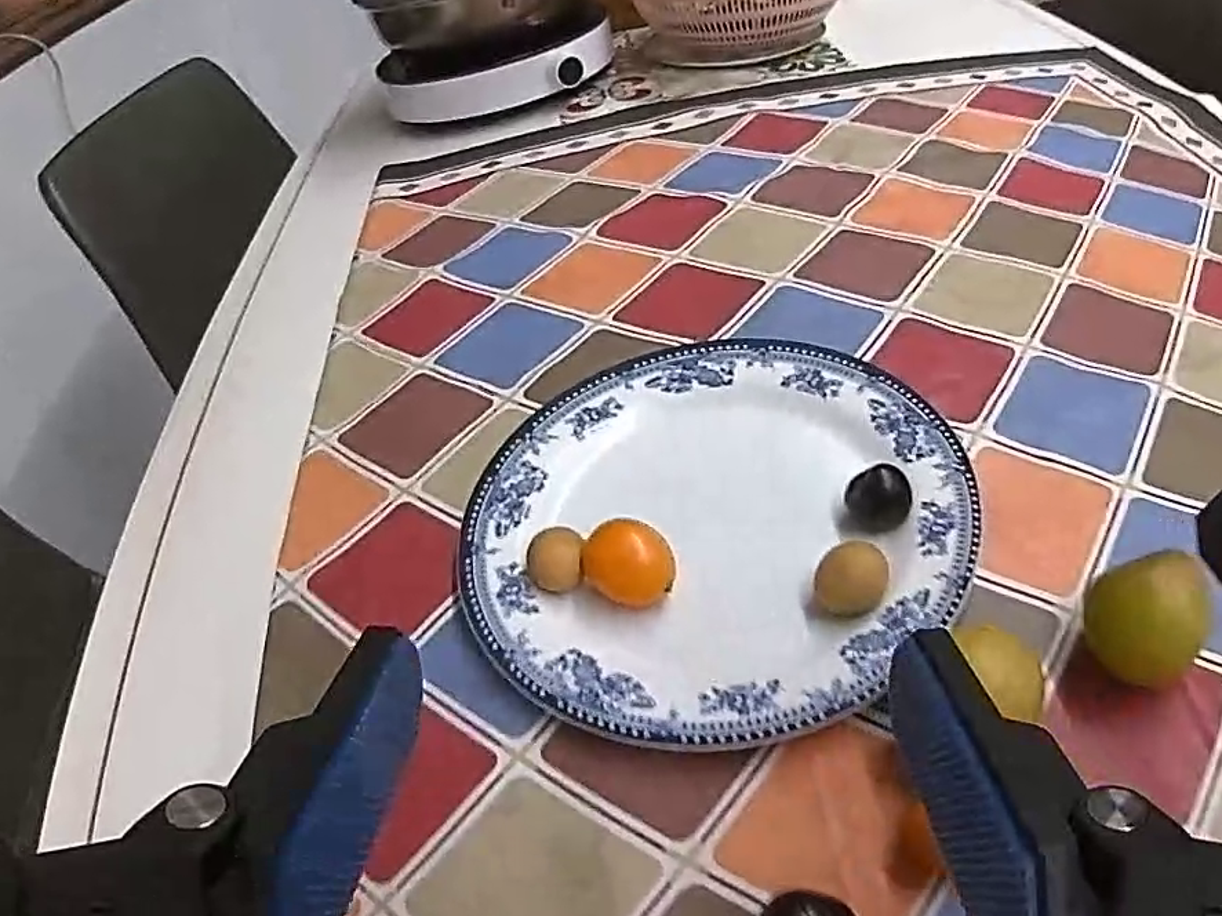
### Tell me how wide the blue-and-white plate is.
22 centimeters.

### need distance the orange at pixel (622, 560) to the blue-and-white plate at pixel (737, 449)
9 centimeters.

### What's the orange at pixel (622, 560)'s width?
4 centimeters.

